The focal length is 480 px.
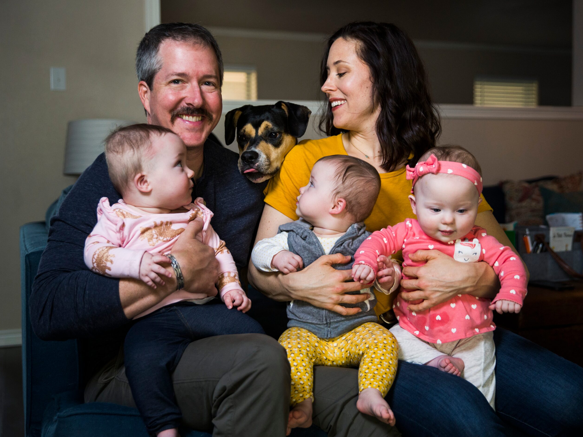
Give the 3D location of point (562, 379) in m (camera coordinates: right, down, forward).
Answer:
(0.72, 0.43, 1.28)

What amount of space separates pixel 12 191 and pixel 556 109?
13.9 feet

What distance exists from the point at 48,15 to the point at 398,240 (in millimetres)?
2983

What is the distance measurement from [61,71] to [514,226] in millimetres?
3062

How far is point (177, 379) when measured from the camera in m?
1.11

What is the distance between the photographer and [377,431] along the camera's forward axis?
1176 millimetres

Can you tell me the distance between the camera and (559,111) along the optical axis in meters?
4.00

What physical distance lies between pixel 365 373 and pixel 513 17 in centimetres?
739

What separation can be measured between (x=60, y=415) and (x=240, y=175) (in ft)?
2.80

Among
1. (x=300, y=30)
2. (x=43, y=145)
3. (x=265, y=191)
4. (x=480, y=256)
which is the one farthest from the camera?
(x=300, y=30)

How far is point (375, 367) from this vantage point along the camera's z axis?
1179 millimetres

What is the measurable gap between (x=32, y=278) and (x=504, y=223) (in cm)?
277

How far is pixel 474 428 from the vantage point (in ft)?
3.61

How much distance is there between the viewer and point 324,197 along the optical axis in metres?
1.36

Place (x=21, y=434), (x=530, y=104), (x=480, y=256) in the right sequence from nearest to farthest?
1. (x=480, y=256)
2. (x=21, y=434)
3. (x=530, y=104)

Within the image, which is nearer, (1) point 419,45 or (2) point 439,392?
(2) point 439,392

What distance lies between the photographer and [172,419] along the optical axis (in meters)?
1.06

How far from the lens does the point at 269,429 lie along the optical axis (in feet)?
3.40

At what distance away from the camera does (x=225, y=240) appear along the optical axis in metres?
1.52

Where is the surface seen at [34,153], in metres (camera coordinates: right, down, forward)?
(-1.75, -0.44, 3.23)

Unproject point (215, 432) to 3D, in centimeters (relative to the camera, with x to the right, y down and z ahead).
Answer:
(-17, 47, 106)

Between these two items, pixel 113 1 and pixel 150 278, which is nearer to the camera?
pixel 150 278
